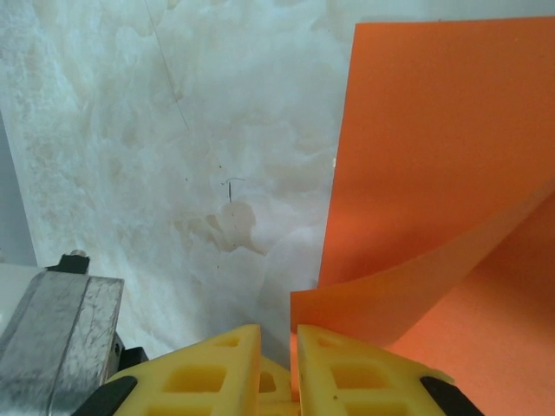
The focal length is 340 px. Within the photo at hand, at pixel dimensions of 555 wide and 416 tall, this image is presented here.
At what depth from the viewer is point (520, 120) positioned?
0.275 ft

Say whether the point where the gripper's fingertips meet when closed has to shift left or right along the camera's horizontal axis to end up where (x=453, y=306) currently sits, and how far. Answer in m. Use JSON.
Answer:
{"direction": "right", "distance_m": 0.052}

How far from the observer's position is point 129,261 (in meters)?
0.273

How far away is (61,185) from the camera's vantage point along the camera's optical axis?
36.1cm

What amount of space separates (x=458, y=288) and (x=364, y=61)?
0.075 metres

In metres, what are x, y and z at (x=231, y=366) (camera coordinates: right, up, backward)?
(-0.009, -0.031, -0.068)

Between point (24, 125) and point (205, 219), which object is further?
point (24, 125)

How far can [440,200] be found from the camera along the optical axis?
0.101 metres

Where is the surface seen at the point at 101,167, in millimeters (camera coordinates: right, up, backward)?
(-142, 36, -274)

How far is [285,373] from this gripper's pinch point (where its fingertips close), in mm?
75

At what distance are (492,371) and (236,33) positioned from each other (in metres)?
0.154

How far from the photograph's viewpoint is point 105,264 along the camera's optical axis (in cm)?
31.6

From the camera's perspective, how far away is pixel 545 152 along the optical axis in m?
0.082

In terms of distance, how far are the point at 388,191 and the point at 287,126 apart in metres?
0.050

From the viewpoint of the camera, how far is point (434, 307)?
0.347ft

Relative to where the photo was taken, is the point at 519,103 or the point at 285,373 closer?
the point at 519,103

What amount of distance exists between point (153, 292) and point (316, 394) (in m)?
0.221

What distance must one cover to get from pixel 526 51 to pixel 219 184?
0.429 ft

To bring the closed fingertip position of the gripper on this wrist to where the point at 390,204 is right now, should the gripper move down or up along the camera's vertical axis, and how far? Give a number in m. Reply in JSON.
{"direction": "up", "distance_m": 0.038}

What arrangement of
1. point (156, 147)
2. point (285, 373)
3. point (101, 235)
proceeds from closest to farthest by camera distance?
point (285, 373) → point (156, 147) → point (101, 235)

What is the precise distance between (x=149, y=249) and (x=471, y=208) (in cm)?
21.0

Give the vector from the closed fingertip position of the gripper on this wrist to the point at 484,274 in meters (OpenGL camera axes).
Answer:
(0.057, 0.018, -0.002)

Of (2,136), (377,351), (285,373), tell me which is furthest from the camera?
(2,136)

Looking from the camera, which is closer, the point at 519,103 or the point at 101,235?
the point at 519,103

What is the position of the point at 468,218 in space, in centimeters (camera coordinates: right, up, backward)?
(5.4, -0.2, -9.7)

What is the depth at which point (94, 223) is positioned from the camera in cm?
31.2

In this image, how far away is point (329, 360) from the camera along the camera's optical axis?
0.228ft
